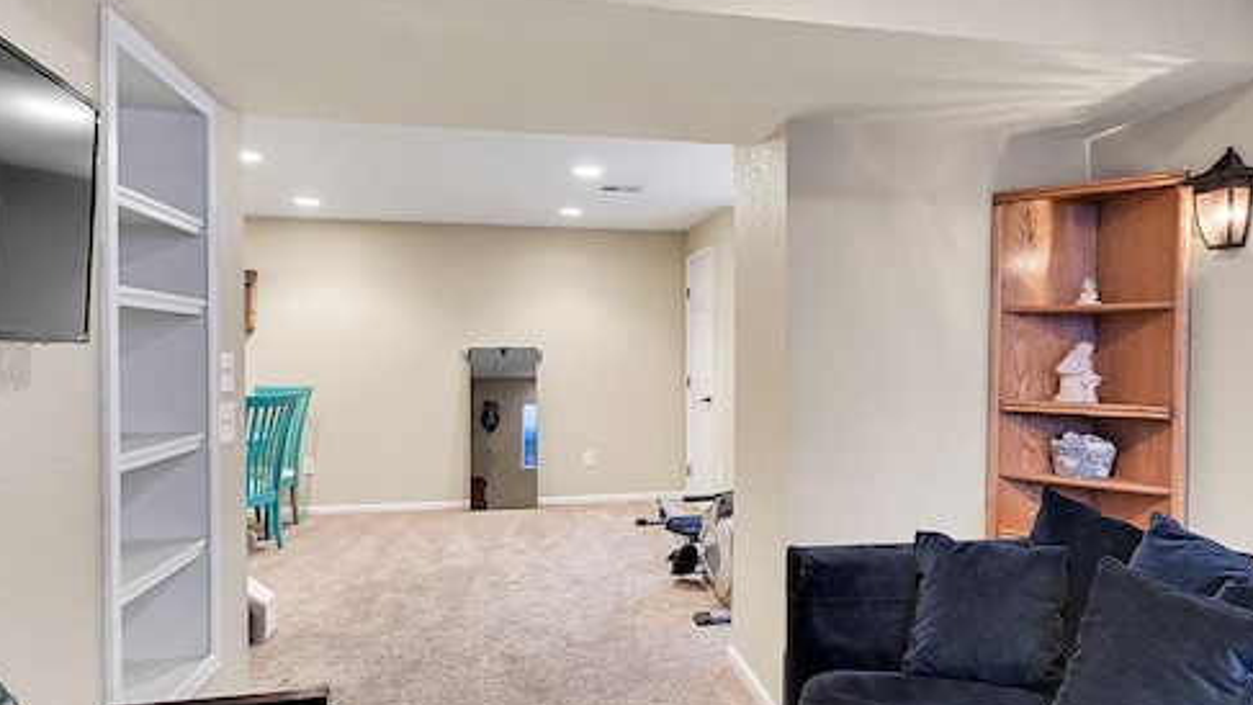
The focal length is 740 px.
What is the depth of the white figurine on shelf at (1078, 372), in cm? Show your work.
Edges: (1080, 341), (1080, 404)
Actual span: about 23.5 cm
Span in the image = 404 - 341 = 63 px
Distance from the camera = focal length * actual span / span in the image = 740 * 23.5 / 63 = 276.0 cm
